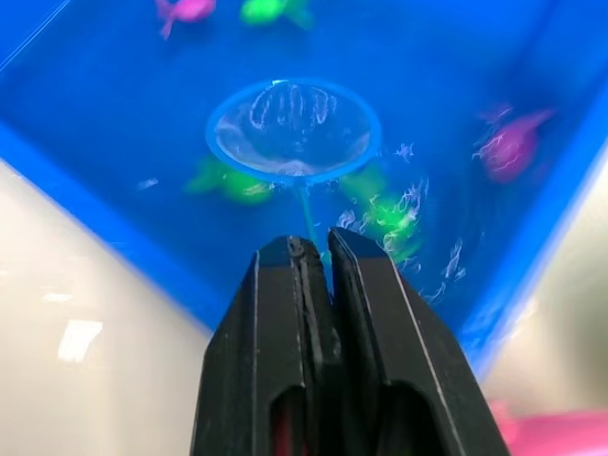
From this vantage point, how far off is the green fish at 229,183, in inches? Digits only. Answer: 7.6
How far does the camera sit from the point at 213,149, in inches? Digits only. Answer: 7.0
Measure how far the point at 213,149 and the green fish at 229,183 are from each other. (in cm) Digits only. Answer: 2.1
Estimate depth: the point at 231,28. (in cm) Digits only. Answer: 22.3
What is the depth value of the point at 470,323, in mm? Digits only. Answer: 122
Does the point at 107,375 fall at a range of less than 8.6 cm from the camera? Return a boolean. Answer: false
